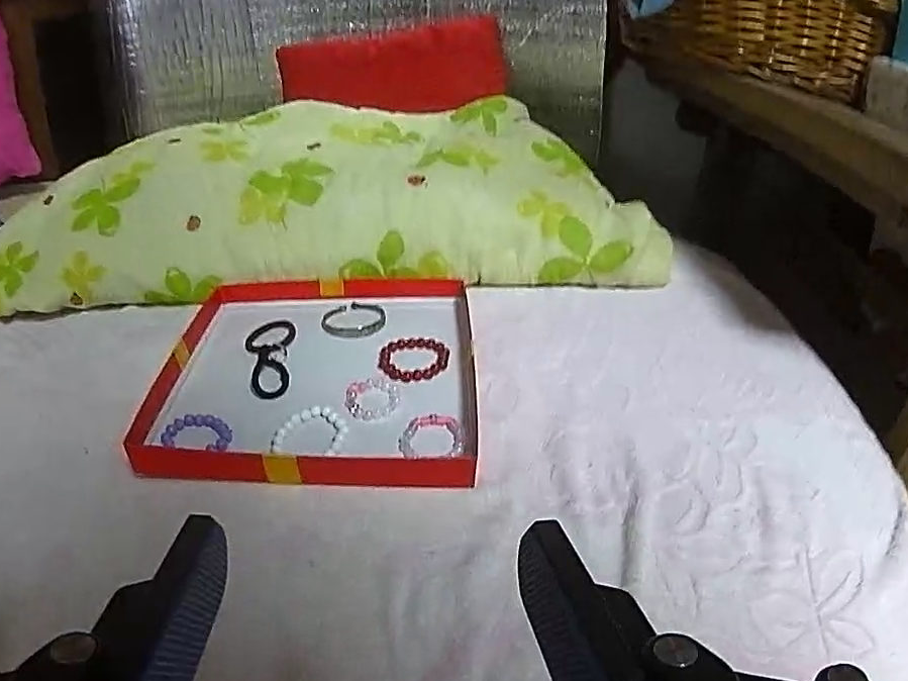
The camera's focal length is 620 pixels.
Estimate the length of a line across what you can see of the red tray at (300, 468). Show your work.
True span ≈ 28.2 cm
Edge pixels: (154, 379), (476, 383)
Span in the image = sqrt((476 - 154)^2 + (383 - 379)^2) = 322 px
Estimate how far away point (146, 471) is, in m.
0.456
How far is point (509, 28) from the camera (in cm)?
101.1
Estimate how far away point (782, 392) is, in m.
0.505
